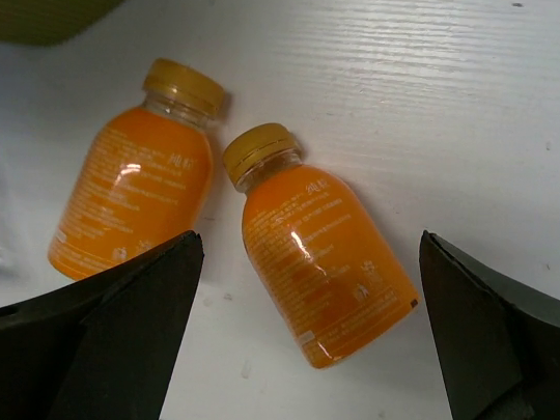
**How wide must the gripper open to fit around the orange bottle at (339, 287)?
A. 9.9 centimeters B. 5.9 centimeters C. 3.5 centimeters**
B

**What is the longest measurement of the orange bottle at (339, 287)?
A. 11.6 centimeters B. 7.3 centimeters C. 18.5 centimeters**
A

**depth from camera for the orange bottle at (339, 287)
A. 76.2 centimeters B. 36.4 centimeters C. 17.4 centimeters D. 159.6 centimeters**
C

